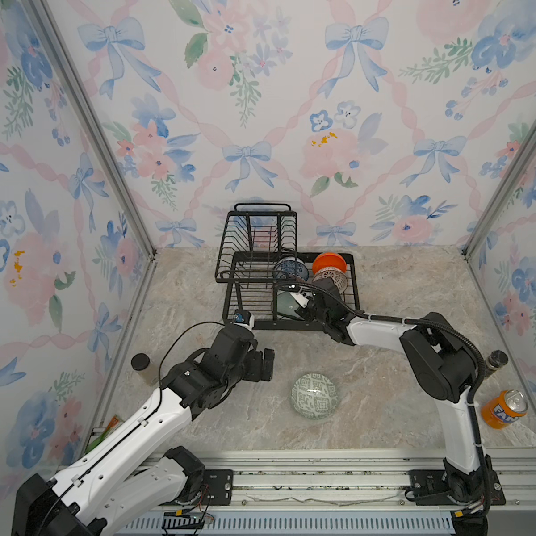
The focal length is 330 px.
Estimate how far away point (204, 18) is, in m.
0.74
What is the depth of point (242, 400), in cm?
88.1
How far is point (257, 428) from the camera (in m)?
0.84
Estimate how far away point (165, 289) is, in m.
1.12
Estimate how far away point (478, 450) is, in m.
0.62
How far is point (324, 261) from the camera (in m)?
1.09
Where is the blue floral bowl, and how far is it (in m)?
(287, 265), 1.105 m
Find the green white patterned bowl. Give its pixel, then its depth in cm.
(314, 396), 87.9 cm
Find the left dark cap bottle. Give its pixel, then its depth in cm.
(139, 361), 84.3 cm
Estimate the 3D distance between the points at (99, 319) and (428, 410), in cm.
93.5
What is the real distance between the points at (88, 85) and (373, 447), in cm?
114.0
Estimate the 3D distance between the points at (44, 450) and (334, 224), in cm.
101.5
